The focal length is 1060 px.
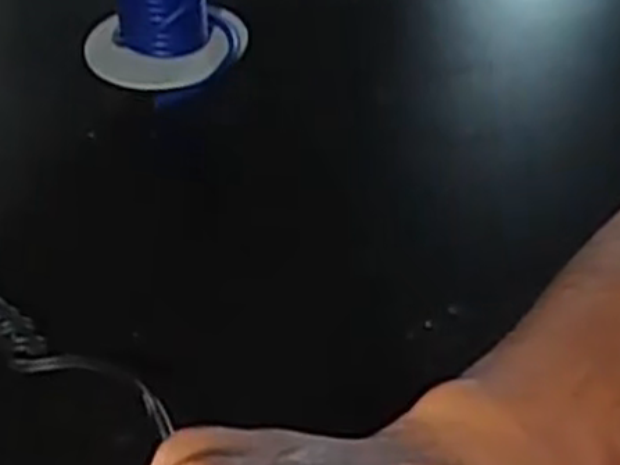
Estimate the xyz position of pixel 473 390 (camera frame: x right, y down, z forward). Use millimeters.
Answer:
(41, 40, 278)

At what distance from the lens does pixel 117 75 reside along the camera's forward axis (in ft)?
1.79

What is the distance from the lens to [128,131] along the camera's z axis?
0.54 metres

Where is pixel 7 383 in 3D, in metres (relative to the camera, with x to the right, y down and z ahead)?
(-0.108, 0.054, 0.373)

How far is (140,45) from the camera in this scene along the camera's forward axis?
543 mm

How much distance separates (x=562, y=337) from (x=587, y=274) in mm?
31

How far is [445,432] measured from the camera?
0.26 m

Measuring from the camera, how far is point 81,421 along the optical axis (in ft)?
1.18

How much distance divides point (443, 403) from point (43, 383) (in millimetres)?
161

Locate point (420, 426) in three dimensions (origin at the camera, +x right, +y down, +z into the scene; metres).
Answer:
(0.027, 0.047, 0.267)

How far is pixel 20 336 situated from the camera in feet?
1.24

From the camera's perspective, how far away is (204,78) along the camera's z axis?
1.746 ft

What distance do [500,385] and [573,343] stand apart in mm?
27

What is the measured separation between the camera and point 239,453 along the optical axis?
238mm

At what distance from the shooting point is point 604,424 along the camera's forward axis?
10.72 inches

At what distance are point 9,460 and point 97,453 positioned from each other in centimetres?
3.1
